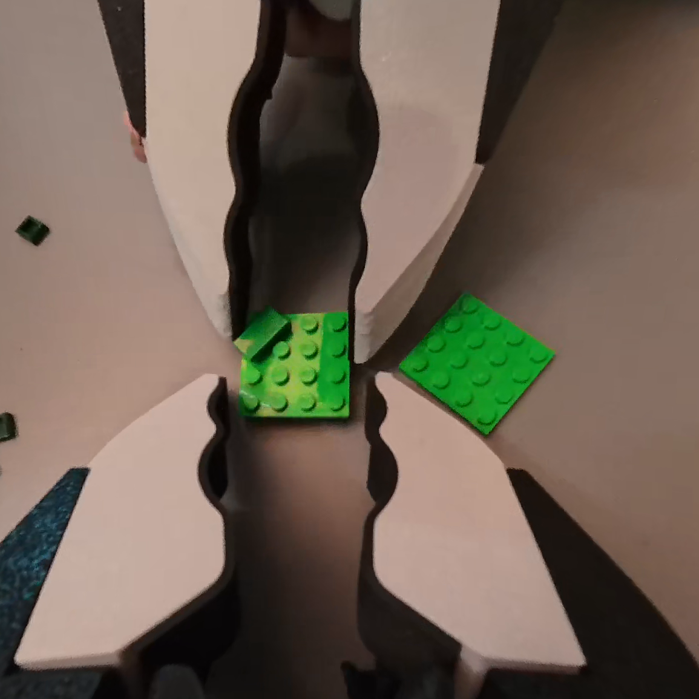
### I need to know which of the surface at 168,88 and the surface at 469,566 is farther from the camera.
The surface at 168,88.

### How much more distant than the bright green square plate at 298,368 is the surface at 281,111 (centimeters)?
4.4 centimeters.

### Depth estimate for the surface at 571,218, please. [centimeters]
17.1 centimeters.

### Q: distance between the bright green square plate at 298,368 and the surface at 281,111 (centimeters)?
10.1 centimeters.

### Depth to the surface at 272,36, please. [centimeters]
11.5 centimeters.

